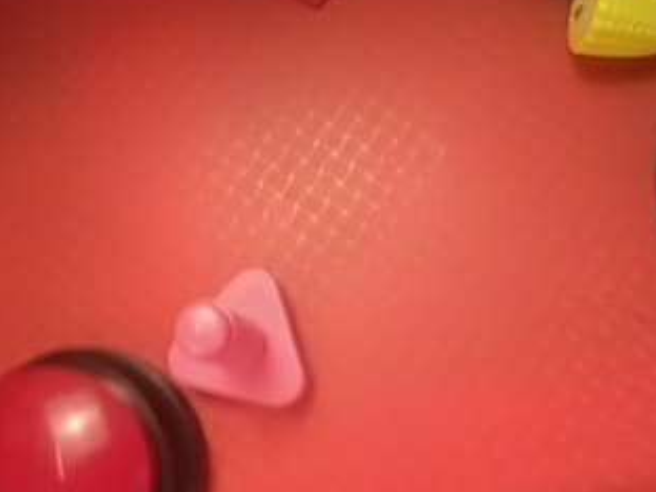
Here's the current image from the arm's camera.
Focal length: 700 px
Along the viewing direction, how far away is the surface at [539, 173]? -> roughly 256mm
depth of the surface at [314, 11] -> roughly 283mm
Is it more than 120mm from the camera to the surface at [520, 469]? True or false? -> true
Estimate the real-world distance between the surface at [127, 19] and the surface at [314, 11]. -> roughly 73mm
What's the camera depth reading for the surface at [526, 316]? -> roughly 242mm
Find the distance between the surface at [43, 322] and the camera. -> roughly 265mm
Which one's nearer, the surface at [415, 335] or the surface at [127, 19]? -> the surface at [415, 335]
